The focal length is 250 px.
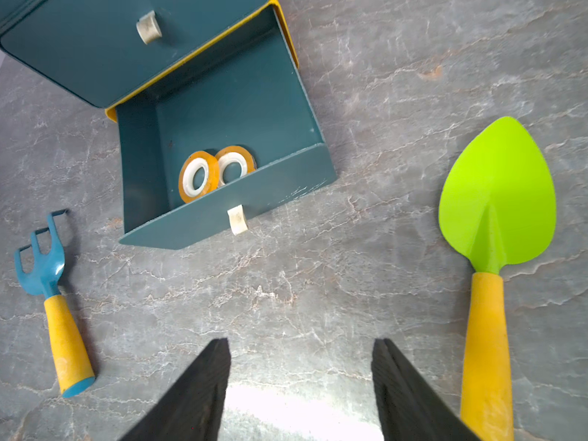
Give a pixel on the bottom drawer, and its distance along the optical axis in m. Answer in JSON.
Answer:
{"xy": [278, 192], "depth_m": 0.212}

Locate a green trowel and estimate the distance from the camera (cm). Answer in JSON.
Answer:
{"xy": [497, 199], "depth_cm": 18.2}

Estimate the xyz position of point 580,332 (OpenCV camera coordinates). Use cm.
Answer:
(18.6, 6.8, 15.9)

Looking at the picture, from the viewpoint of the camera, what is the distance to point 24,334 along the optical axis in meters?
0.305

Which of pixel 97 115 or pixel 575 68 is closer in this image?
pixel 575 68

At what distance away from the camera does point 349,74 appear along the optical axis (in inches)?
9.91

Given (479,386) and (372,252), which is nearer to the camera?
(479,386)

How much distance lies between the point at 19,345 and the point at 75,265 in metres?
0.108

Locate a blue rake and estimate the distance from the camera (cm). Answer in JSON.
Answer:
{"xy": [45, 267], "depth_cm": 29.1}

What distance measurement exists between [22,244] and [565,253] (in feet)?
1.939

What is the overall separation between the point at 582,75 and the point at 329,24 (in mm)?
231

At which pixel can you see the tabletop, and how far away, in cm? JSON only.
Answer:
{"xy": [324, 285], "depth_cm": 21.3}

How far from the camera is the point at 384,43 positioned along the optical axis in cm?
24.8

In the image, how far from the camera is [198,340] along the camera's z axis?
0.235 m

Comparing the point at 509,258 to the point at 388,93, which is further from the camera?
the point at 388,93

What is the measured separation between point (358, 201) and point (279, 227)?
7.7 cm

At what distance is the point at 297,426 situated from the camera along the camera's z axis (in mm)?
195

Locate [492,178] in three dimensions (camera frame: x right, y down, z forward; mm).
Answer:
(151, -30, 184)

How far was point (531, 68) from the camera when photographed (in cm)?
20.2

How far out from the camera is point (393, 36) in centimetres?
24.7

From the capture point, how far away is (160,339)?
0.812 ft
